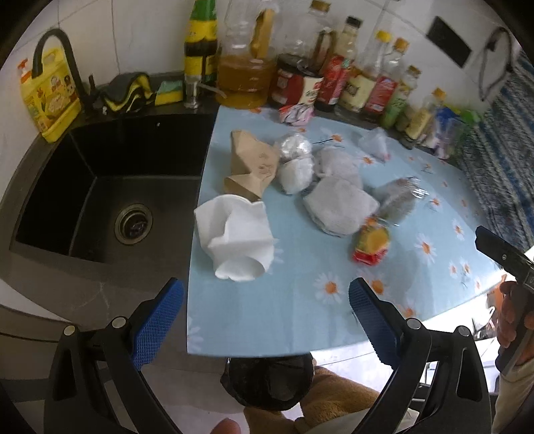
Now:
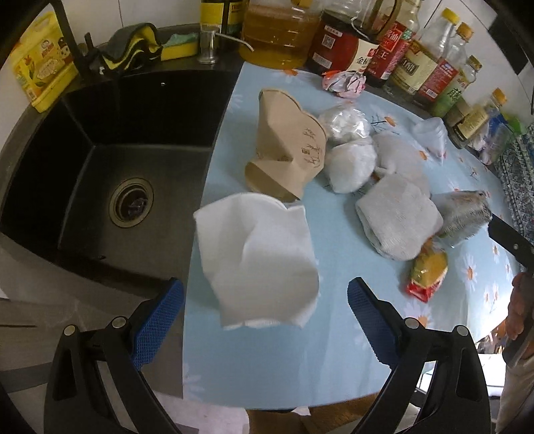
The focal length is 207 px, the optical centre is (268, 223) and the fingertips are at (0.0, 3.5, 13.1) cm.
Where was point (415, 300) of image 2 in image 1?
[365, 267]
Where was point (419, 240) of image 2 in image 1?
[355, 218]
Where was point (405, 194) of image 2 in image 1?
[337, 187]
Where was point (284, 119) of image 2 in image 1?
[246, 148]
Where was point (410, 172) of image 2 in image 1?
[344, 172]
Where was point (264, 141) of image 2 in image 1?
[235, 163]
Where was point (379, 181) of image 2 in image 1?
[319, 182]
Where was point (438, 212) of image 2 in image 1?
[370, 197]
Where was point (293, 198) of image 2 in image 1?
[256, 197]
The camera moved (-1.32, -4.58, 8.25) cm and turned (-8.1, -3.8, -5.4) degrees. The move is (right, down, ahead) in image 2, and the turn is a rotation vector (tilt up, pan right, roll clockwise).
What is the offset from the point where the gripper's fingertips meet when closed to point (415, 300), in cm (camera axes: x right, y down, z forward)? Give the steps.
Same point in image 1: (365, 267)
Lens distortion: too large to triangulate
Estimated depth ≈ 17.0 cm
Right of the camera ≈ 15.9 cm
Down from the camera ≈ 8.4 cm
From the fingertips = (right, down, depth) - fingertips = (15.9, 8.4, 17.0) - (0.0, 3.5, 13.1) = (15.9, 4.9, 3.9) cm
Would the fingertips close on that exact spot? no
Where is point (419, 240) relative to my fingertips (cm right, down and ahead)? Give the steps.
Same point in image 1: (355, 218)
Lens distortion: too large to triangulate
Estimated depth ≈ 15.8 cm
Right of the camera ≈ 14.5 cm
Down from the camera ≈ 1.6 cm
From the fingertips = (right, down, depth) - fingertips = (14.5, 1.6, 15.8) - (0.0, 3.5, 13.1) = (14.5, -1.9, 2.7) cm
Would the fingertips close on that exact spot? no
